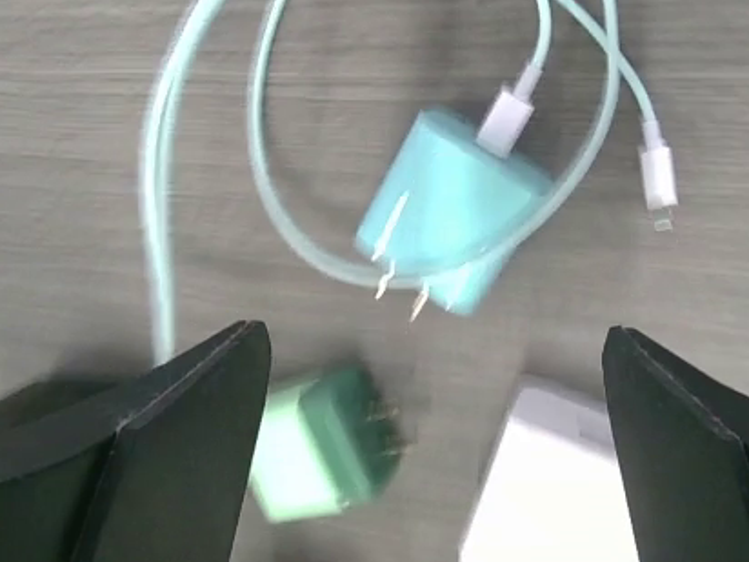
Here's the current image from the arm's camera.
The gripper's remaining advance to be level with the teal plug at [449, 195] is 2.0 inches.
